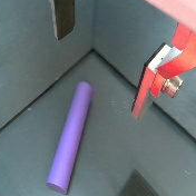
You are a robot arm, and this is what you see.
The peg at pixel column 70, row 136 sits 11 in from the camera.
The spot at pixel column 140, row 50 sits 14 in from the camera.
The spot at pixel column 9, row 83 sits 12 in from the camera.
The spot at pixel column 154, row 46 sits 14 in from the camera.
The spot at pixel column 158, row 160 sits 12 in from the camera.
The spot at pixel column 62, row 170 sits 10 in from the camera.
